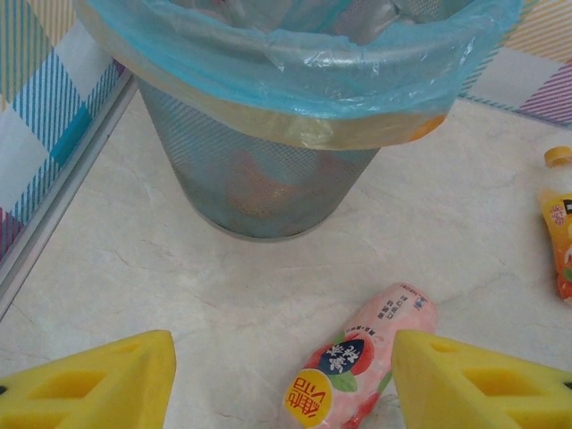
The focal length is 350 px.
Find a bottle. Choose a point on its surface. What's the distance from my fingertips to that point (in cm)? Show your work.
Where the fingertips would meet: pixel (283, 348), depth ~ 9.3 cm
Bottle: pixel (340, 383), depth ~ 29.1 cm
Forward = object depth - fingertip depth = 29.1 - 9.3 = 19.8 cm
Right of the fingertips ~ 4.9 cm
Down from the fingertips ~ 10.5 cm
Straight-line distance = sqrt(forward**2 + right**2 + down**2) = sqrt(19.8**2 + 4.9**2 + 10.5**2) = 22.9 cm
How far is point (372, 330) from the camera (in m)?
0.33
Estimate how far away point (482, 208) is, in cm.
45.7
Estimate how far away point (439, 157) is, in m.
0.48
